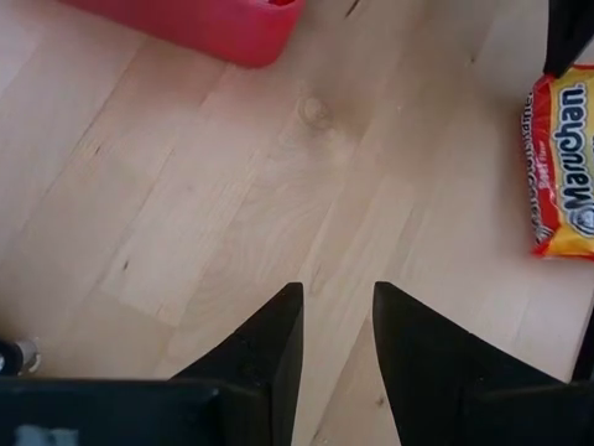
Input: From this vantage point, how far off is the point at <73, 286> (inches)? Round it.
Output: 8 inches.
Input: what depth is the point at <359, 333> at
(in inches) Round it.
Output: 9 inches.
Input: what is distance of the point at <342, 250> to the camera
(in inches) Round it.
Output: 9 inches.
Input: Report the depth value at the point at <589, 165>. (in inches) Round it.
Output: 9 inches.
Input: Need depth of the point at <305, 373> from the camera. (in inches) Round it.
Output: 9 inches.
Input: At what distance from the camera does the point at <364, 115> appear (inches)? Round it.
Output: 10 inches.
